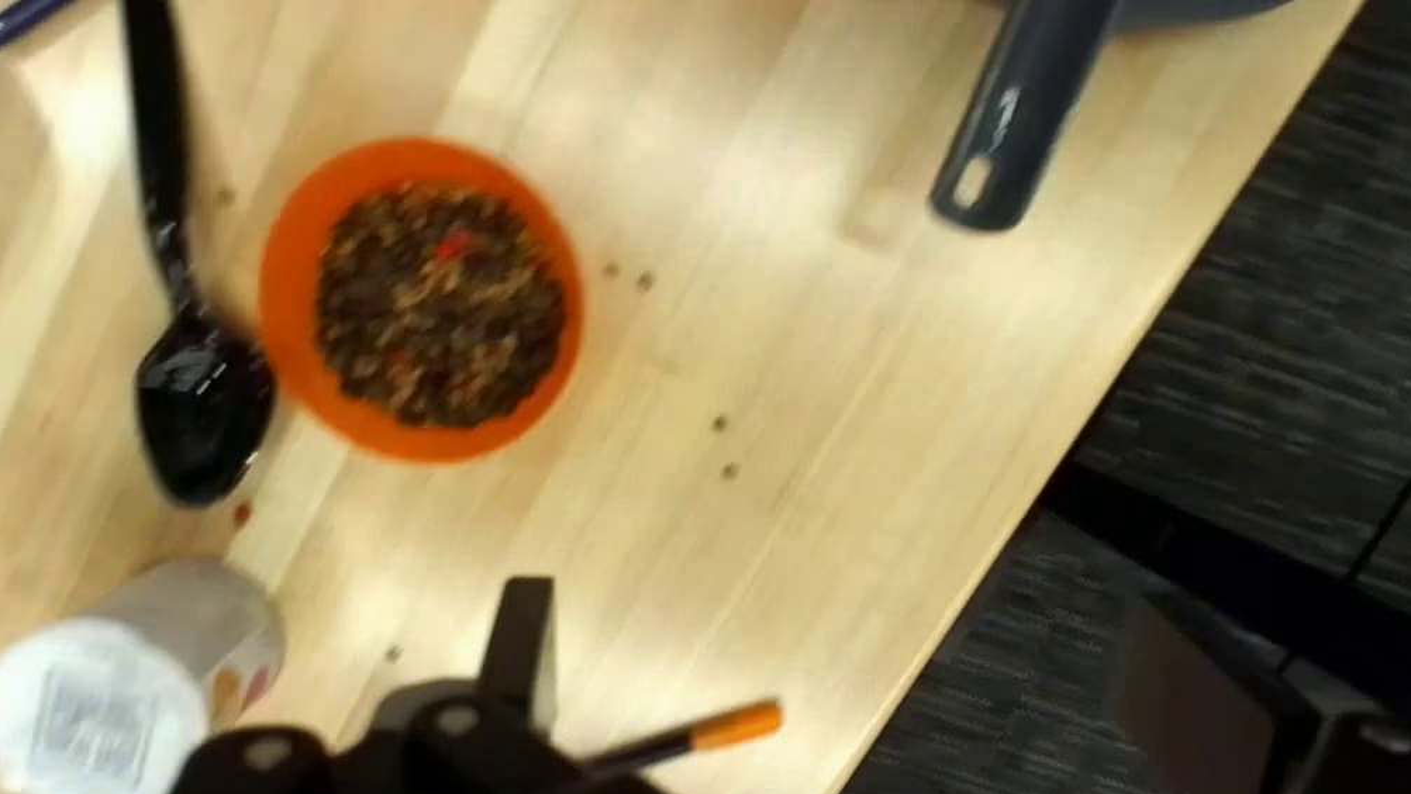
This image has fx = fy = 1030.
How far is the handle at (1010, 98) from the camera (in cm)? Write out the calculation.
Real span ≈ 3.0 cm
Opposite edges: (978, 84), (1063, 123)
Span in pixels = √((1063 - 978)² + (123 - 84)²) = 94 px
Distance = focal length · real span / span in pixels = 1030 · 3.0 / 94 = 32.9 cm
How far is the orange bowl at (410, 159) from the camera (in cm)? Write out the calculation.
Real span ≈ 12.0 cm
Opposite edges: (421, 138), (421, 461)
Span in pixels = 461 - 138 = 323 px
Distance = focal length · real span / span in pixels = 1030 · 12.0 / 323 = 38.3 cm
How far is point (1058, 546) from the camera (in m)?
1.485
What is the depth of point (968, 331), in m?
0.433
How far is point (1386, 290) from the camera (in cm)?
143.4
